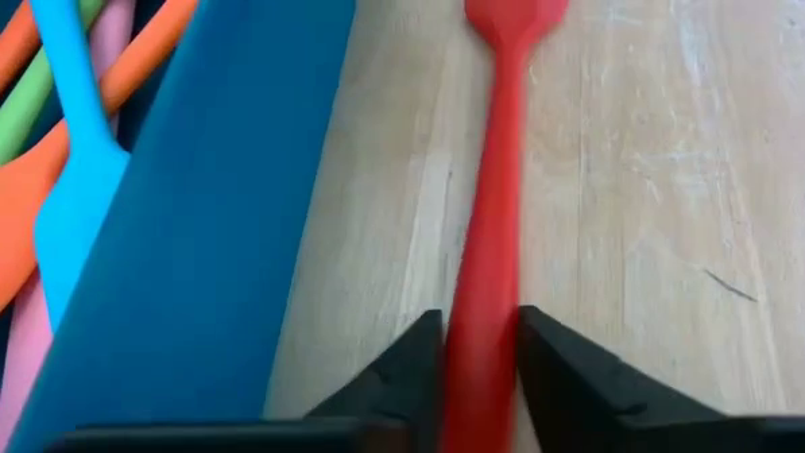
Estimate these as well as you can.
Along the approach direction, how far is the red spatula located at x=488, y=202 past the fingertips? 0.8 cm
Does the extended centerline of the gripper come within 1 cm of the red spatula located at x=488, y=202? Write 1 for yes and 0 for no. 0
